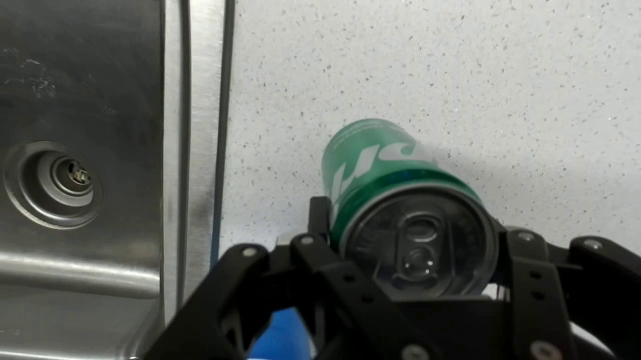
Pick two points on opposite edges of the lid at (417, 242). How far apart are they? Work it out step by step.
Real size ≈ 5.3 cm
Edges: (345, 249), (497, 235)
Size in pixels = √((497 - 345)² + (249 - 235)²) = 153 px
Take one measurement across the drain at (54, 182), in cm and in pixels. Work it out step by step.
Real size ≈ 9.4 cm
Edges: (30, 218), (72, 156)
Size in pixels = √((72 - 30)² + (218 - 156)²) = 75 px
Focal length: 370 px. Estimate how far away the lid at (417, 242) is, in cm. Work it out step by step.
Depth = focal length × real size / size in pixels = 370 × 5.3 / 153 = 12.8 cm
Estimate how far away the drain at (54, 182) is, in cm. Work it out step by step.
Depth = focal length × real size / size in pixels = 370 × 9.4 / 75 = 46.4 cm
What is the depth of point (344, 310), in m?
0.087
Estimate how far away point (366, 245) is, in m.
0.123
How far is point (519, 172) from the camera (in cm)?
30.8
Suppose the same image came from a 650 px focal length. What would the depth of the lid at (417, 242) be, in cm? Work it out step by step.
Depth = focal length × real size / size in pixels = 650 × 5.3 / 153 = 22.5 cm
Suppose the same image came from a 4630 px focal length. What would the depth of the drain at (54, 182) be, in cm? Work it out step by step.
Depth = focal length × real size / size in pixels = 4630 × 9.4 / 75 = 580.3 cm
